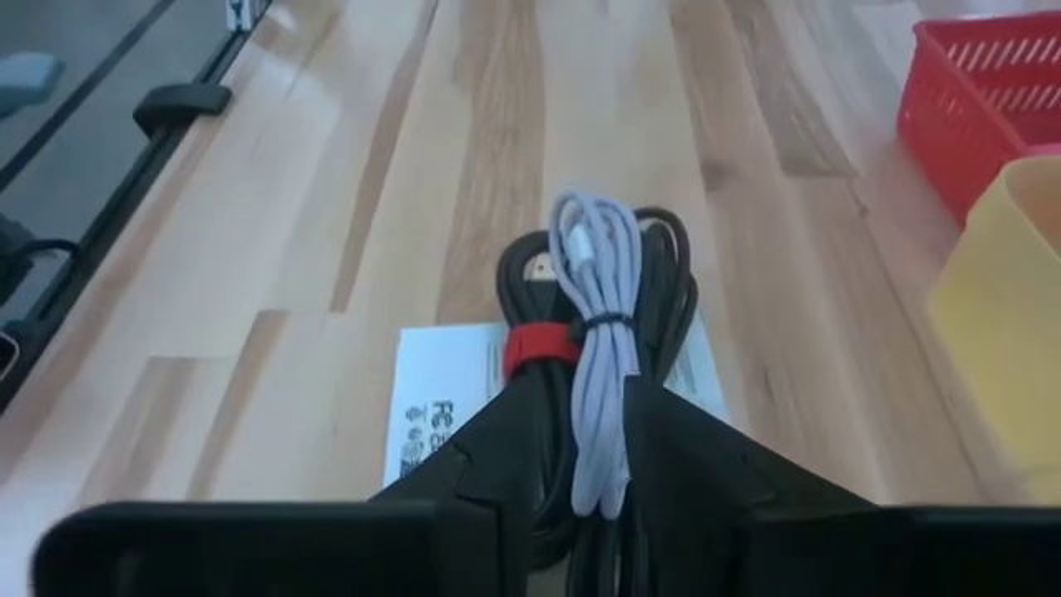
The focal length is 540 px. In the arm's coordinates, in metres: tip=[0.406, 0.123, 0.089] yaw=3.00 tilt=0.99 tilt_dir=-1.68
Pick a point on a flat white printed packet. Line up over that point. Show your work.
Flat white printed packet: at (435, 413)
Going straight down, the gripper lands at: (581, 453)
Error right in the image ≈ -0.048 m
Error up in the image ≈ 0.030 m
Image right, in the arm's axes = (cos(yaw), sin(yaw)) = (cos(3.00), sin(3.00)) = (-0.990, 0.141)
Image up, in the arm's axes = (-sin(yaw), cos(yaw)) = (-0.141, -0.990)
Move = error right · image right + error up · image up = -0.048 · (-0.990, 0.141) + 0.030 · (-0.141, -0.990) = (0.043, -0.036) m
Target = tip + move = (0.406, 0.123) + (0.043, -0.036) = (0.449, 0.087) m
Distance to move = √(0.043² + (-0.036)²) = 0.056 m
Already lined up (within 0.02 m)? 0.056 ≥ 0.02, so no
